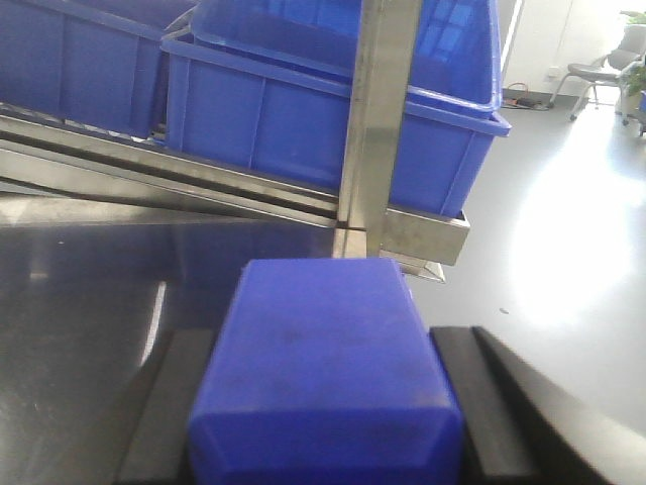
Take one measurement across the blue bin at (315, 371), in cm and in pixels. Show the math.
Real span ≈ 4.0 cm
Edge pixels: (206, 371), (444, 371)
Span in the image = 444 - 206 = 238 px
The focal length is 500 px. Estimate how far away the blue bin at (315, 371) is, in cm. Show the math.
Distance from the camera = focal length · real span / span in the image = 500 · 4.0 / 238 = 8.4 cm
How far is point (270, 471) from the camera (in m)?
0.08
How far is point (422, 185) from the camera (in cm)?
71.3
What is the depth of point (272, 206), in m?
0.70
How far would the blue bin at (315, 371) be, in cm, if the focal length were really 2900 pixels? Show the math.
Distance from the camera = focal length · real span / span in the image = 2900 · 4.0 / 238 = 48.7 cm
